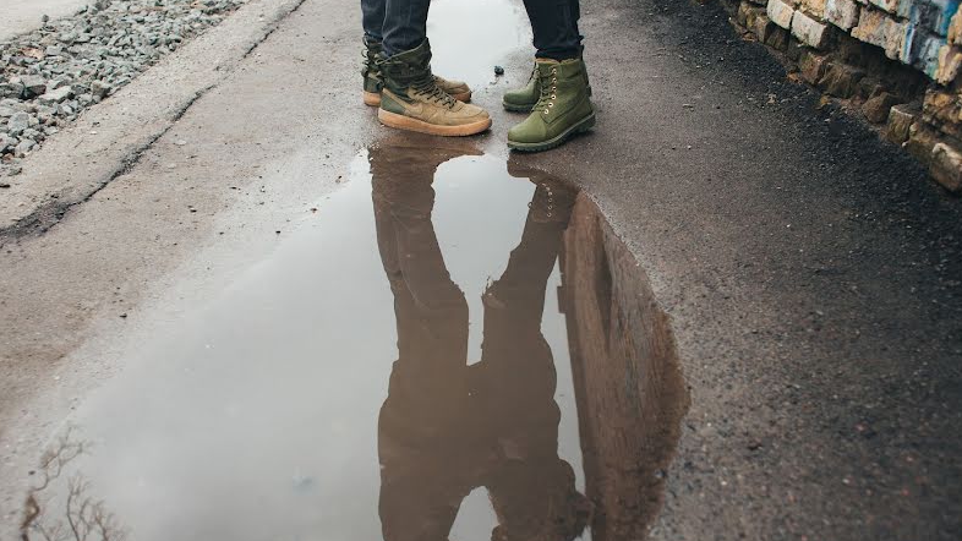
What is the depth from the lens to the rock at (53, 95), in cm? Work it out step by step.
Opposite edges: (38, 98), (72, 88)
Actual size parallel to the image plane ~ 17.2 cm
Size in pixels = sqrt((72 - 38)**2 + (98 - 88)**2) = 35 px
Focal length ~ 810 px
Depth = focal length * actual size / size in pixels = 810 * 17.2 / 35 = 398.1 cm
